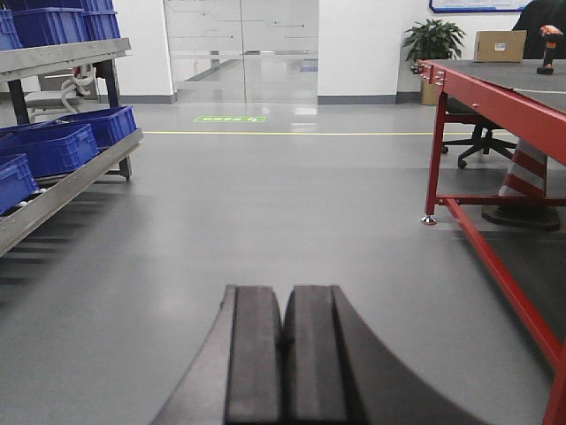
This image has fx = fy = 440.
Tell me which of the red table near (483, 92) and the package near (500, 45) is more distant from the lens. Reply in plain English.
The package is farther.
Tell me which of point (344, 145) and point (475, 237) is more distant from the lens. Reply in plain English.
Point (344, 145) is farther.
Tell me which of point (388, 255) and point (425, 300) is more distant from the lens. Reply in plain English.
Point (388, 255) is farther.
